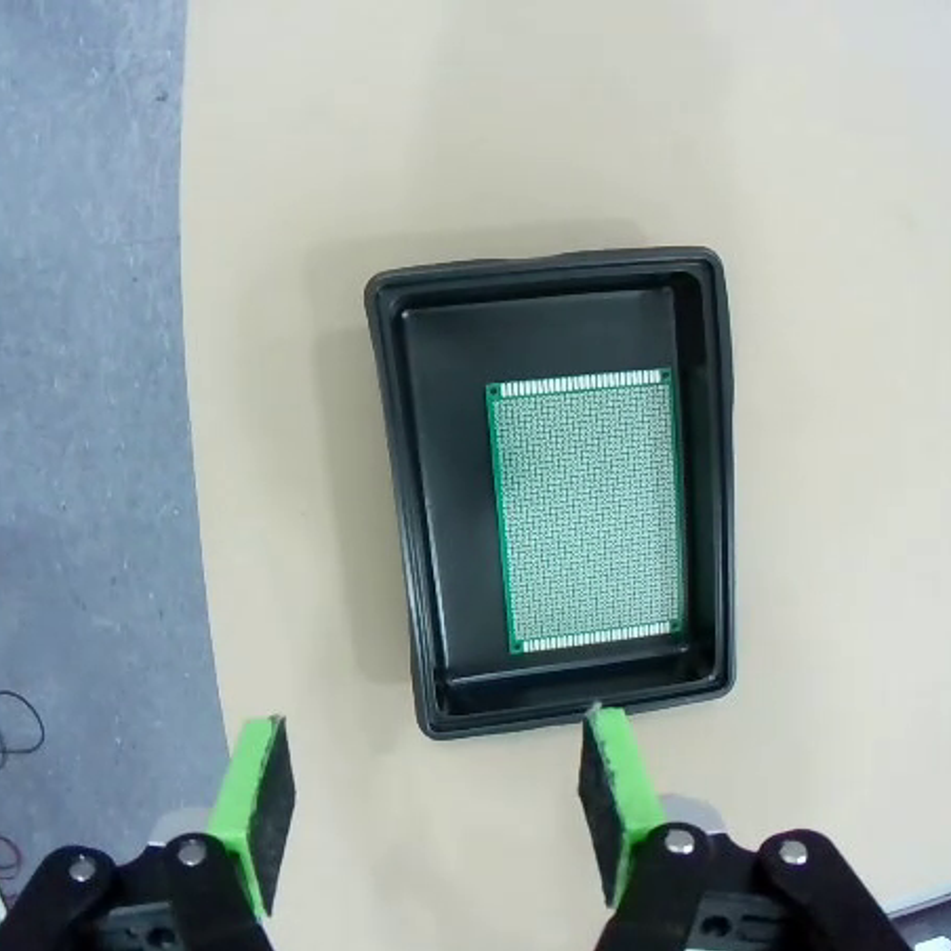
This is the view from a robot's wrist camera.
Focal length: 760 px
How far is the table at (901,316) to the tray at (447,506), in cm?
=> That's roughly 23.5 cm.
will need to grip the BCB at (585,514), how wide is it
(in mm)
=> 82 mm
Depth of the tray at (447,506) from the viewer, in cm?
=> About 31.6 cm.
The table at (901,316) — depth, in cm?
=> It's about 30.5 cm away.
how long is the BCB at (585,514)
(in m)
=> 0.120 m or so.
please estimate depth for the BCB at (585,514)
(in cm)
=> About 31.9 cm.
